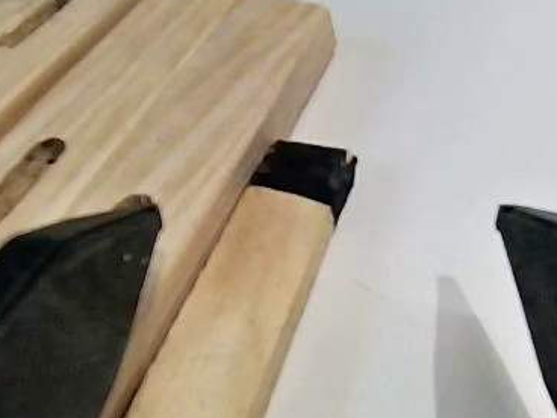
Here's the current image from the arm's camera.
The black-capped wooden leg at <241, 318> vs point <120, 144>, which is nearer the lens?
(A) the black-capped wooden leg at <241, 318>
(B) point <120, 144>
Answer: A
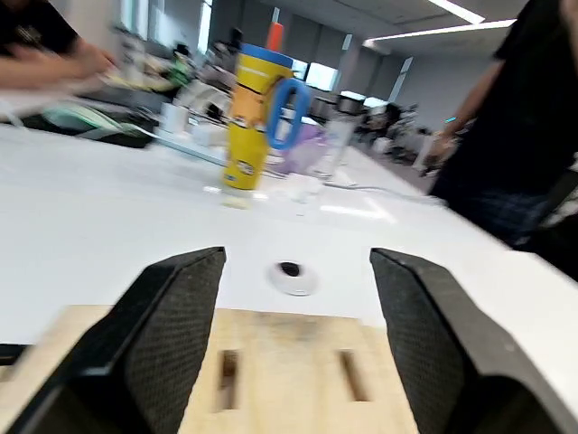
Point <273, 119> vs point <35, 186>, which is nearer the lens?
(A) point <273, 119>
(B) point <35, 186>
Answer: B
